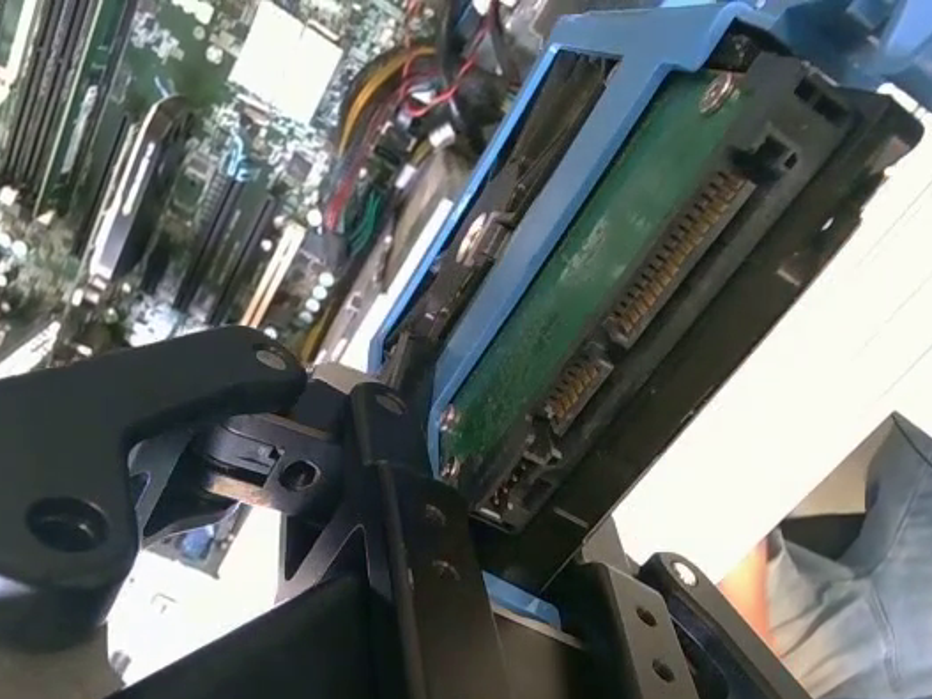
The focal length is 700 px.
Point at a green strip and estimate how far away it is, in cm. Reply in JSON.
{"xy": [655, 176], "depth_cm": 9.7}
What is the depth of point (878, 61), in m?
0.08
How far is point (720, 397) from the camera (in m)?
0.49
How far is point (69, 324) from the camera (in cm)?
36.2
